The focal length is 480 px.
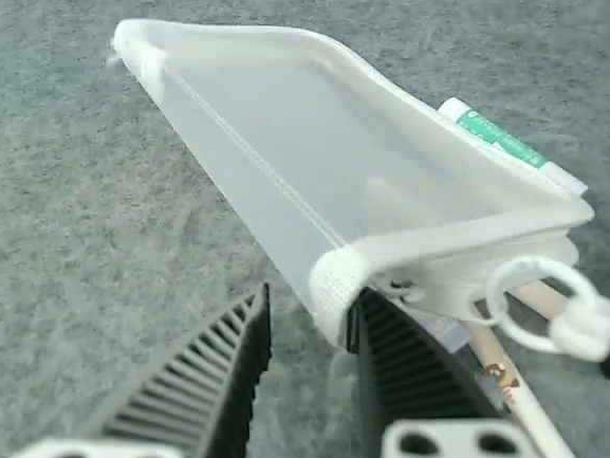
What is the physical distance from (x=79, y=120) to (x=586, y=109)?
30.6 centimetres

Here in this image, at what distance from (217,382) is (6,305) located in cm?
18.3

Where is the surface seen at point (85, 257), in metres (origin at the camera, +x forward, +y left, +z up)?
(0.239, 0.108, -0.014)

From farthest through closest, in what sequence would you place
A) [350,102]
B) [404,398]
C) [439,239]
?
[350,102] → [439,239] → [404,398]

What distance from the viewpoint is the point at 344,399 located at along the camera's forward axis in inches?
6.87

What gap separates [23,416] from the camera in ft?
0.648

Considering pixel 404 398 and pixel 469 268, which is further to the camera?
pixel 469 268

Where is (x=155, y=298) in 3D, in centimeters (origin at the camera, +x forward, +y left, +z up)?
(22.2, 6.9, -3.2)

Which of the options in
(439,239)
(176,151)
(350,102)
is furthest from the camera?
(176,151)

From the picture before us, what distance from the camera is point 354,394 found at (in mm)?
175

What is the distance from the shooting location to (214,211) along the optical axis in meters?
0.246

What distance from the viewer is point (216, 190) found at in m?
0.253

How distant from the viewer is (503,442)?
7.0 centimetres

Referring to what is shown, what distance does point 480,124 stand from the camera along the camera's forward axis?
25.3 cm

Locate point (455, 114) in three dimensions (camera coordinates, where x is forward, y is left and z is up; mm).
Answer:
(261, -83, 63)

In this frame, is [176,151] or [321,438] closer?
[321,438]

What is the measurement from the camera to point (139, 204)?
25.6 centimetres

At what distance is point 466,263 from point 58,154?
0.814 ft

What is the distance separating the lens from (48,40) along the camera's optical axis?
34.9 centimetres

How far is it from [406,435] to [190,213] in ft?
0.644

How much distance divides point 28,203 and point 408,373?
0.247 meters

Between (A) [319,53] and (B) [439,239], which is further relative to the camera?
(A) [319,53]

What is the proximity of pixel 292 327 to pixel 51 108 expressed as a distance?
0.228 metres
